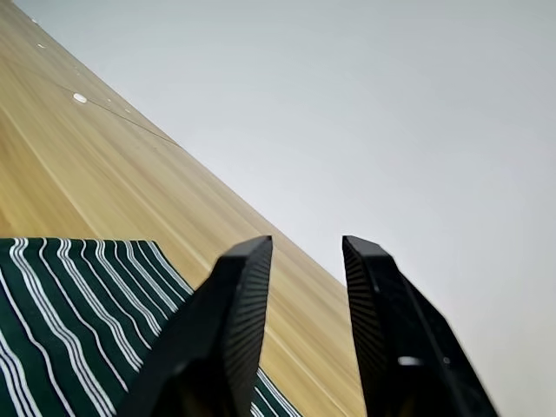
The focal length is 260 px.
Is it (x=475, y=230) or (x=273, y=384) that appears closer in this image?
(x=273, y=384)

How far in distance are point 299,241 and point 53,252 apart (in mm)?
503

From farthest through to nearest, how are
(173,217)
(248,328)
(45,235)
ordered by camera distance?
(173,217) > (45,235) > (248,328)

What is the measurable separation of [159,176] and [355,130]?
17.39 inches

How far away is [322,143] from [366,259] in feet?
2.000

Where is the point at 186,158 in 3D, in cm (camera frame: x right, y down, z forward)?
(-26.2, -17.4, 71.9)

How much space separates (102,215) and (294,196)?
0.432 meters

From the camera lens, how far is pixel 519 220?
529 millimetres

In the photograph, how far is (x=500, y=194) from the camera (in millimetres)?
539

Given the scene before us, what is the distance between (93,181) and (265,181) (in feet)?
1.292

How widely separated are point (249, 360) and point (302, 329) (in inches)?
14.14

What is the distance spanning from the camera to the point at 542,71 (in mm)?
494

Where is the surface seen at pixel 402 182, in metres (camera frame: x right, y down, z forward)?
(0.270, -0.091, 0.595)

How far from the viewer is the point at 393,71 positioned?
0.579 meters

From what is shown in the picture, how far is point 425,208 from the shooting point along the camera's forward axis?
0.583m

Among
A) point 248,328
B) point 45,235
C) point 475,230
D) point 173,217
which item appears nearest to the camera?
point 248,328

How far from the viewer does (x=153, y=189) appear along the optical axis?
45.4cm

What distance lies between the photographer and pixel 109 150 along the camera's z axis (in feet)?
1.508

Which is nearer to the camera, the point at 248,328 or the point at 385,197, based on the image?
the point at 248,328

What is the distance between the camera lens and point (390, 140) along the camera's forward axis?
59.8cm

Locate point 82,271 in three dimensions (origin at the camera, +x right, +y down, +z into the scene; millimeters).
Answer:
(-181, 45, 238)

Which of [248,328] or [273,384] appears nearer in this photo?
[248,328]

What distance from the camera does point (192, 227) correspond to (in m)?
0.434
